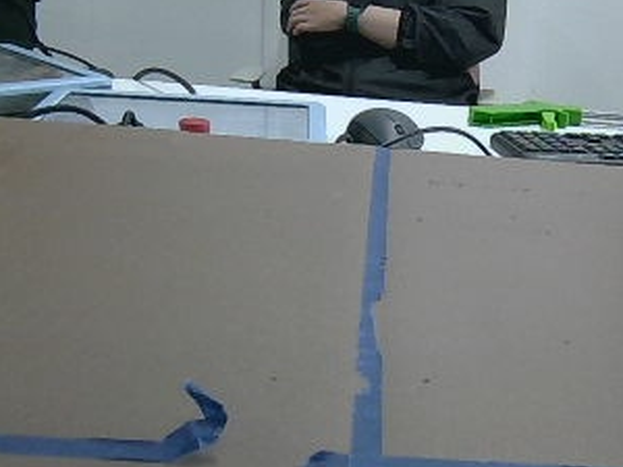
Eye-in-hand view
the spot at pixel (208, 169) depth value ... 594 millimetres
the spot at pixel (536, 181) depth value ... 613 millimetres
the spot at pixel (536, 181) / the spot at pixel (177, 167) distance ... 225 millimetres
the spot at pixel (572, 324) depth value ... 401 millimetres
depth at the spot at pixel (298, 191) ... 560 millimetres
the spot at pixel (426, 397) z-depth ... 335 millimetres
